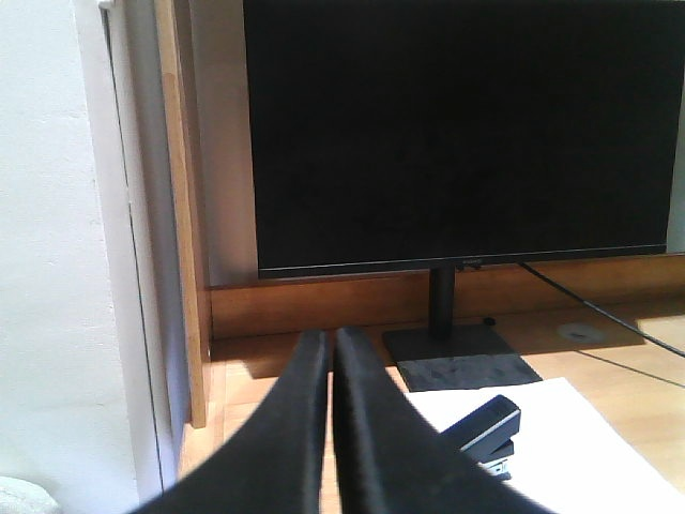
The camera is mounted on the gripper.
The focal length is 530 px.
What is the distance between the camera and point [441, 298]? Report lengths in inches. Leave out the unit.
30.7

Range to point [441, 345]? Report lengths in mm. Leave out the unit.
782

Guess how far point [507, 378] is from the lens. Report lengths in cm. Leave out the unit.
69.5

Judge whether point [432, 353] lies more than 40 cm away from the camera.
Yep

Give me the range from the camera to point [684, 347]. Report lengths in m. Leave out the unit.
0.777

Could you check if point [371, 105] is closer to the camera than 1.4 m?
Yep

